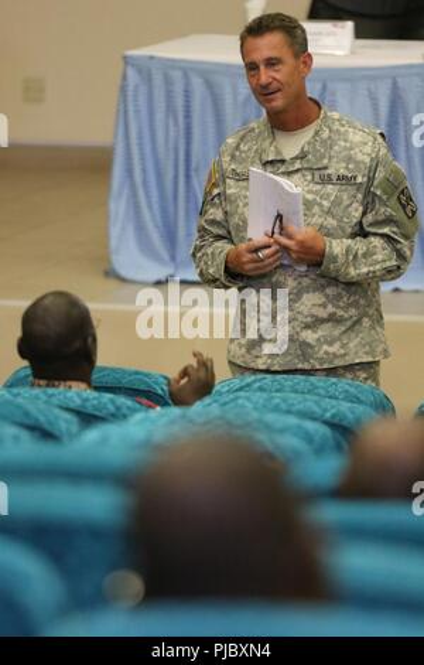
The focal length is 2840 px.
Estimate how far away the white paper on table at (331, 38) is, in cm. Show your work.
Opposite edges: (306, 37), (354, 38)
Physical span: about 20.7 cm
Span in the image = sqrt((354 - 306)^2 + (38 - 37)^2) = 48 px
Depth = focal length * physical span / span in the image = 2840 * 20.7 / 48 = 1224.8 cm
